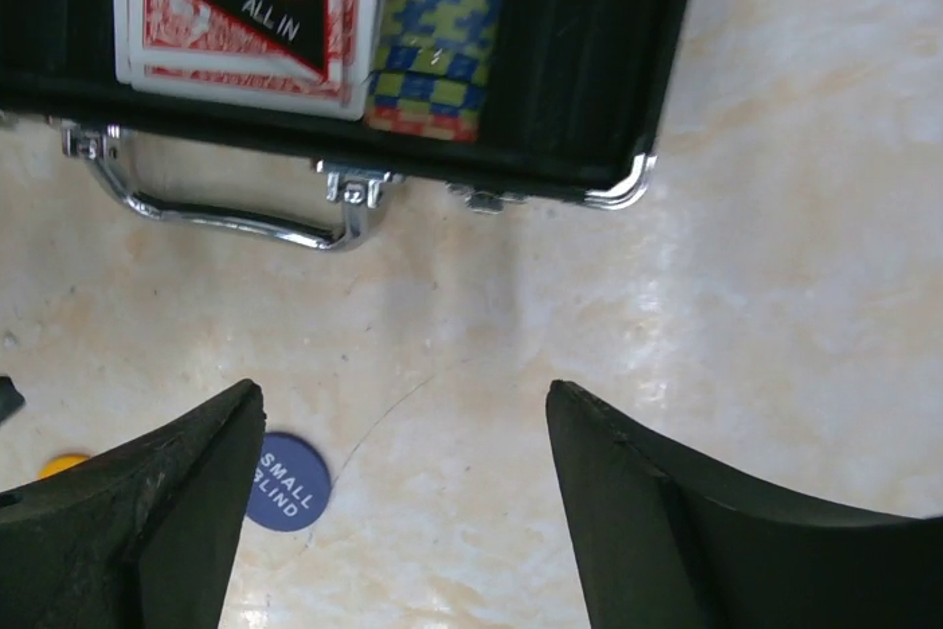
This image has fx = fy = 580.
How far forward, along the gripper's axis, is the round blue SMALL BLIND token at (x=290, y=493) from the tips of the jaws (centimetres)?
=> approximately 3 cm
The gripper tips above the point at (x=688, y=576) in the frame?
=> yes
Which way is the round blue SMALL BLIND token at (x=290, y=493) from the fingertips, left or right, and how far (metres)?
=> left by 0.06 m
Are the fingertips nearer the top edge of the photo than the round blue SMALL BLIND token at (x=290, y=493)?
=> yes
